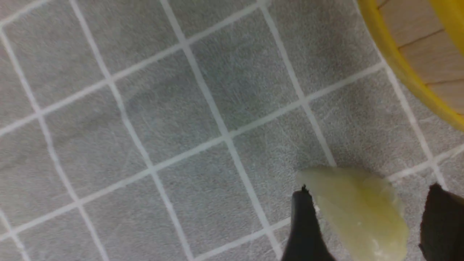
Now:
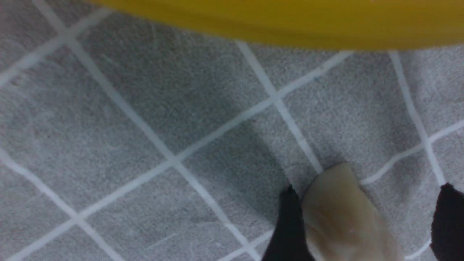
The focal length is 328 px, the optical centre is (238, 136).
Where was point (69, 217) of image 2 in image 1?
out of view
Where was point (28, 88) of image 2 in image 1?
[399, 188]
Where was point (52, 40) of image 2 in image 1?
[428, 163]
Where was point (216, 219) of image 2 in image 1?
out of view
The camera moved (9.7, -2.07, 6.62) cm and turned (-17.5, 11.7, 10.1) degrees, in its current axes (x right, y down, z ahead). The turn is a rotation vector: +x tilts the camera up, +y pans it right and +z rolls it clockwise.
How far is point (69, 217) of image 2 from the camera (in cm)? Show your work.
Same point in image 1: out of view, so can't triangulate
Depth: about 10.7 cm
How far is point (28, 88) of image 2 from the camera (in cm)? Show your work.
Same point in image 1: (399, 188)
Lens distortion: small
With the camera's turn undone = (399, 188) rotated by (17.5, -11.7, -10.1) degrees = (321, 65)
Shift in x = 321 - 28 = 293 px
Pixels from centre = 321 - 238 = 83 px
Depth = (focal length * move right - pixels from centre * move ahead) / shift = (328 * 9.7 - 83 * 6.62) / 293 = (3181.6 - 549.46) / 293 = 2632.14 / 293 = 9.0 cm
